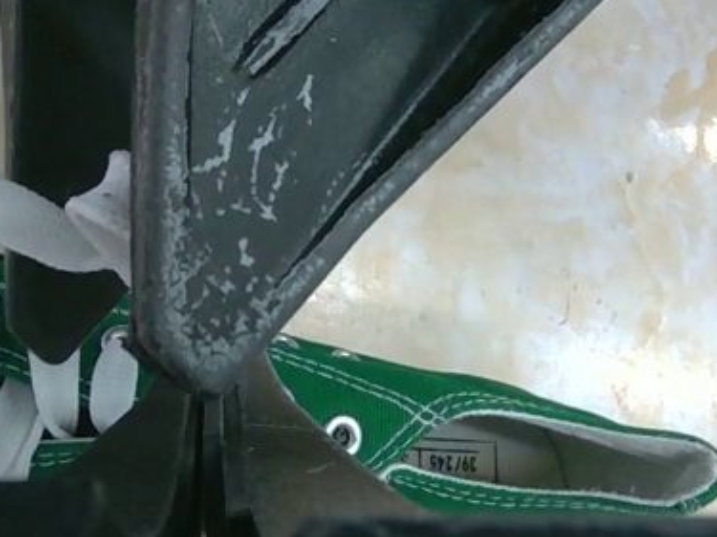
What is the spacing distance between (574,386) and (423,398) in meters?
0.118

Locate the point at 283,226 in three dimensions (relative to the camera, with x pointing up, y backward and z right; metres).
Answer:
(0.005, -0.095, -0.009)

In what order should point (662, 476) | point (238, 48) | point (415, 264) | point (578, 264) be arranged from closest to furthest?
point (238, 48)
point (662, 476)
point (415, 264)
point (578, 264)

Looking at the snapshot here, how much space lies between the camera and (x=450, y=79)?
10.6 cm

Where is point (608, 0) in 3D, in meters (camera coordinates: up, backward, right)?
(0.111, -0.358, 0.101)

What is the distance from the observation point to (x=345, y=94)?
0.325ft

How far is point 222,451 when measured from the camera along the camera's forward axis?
0.303ft

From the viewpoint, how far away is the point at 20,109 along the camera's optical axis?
135mm

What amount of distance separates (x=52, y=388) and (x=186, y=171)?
97 millimetres

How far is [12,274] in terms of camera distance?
5.31 inches

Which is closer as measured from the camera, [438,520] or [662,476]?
[438,520]

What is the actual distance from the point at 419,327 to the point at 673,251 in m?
0.119

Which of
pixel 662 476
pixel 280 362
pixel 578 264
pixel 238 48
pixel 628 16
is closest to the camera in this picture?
pixel 238 48

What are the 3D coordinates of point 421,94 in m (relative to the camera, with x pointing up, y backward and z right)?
(0.022, -0.105, 0.007)

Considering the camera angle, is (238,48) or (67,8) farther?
(67,8)

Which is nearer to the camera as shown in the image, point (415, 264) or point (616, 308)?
point (415, 264)

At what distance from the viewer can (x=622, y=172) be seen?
0.336 m

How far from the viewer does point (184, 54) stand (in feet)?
0.282

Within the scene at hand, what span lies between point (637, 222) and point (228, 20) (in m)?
0.270

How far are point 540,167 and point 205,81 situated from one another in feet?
0.800

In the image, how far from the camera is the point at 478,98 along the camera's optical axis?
0.104 metres

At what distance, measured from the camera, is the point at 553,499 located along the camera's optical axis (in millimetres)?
218
